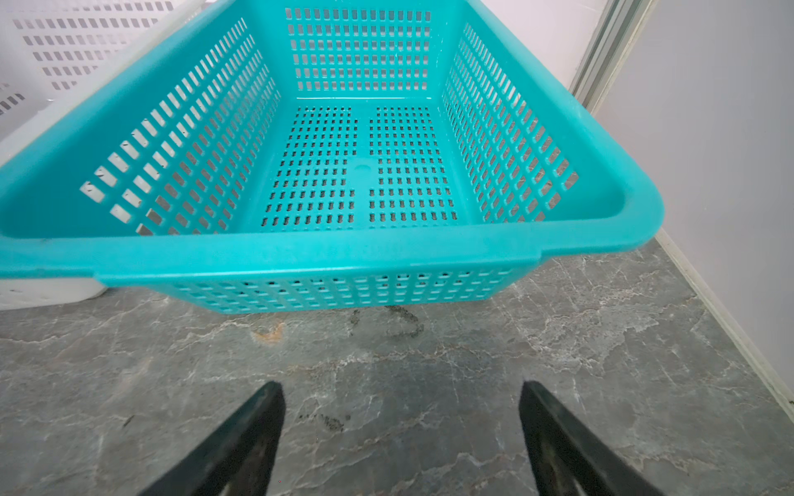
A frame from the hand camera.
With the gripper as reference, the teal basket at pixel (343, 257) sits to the left.
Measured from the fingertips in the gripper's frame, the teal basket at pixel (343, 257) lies 0.017 m left, 0.043 m up and 0.015 m forward.
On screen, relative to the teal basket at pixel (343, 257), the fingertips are lower.
